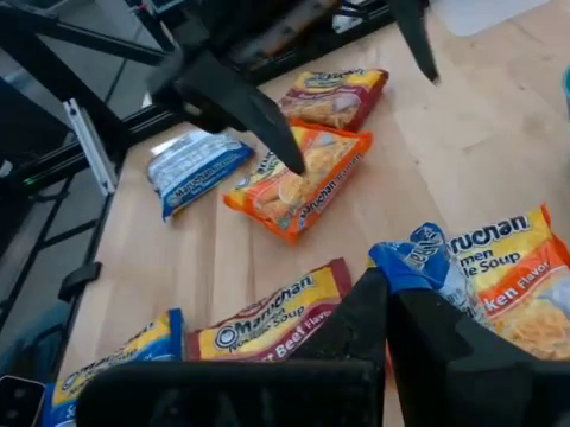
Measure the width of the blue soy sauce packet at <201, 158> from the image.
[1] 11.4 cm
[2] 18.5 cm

[1]

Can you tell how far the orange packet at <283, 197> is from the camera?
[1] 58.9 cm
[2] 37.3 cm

[2]

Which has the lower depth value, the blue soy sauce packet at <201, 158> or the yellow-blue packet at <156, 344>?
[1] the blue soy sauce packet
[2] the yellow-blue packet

[2]

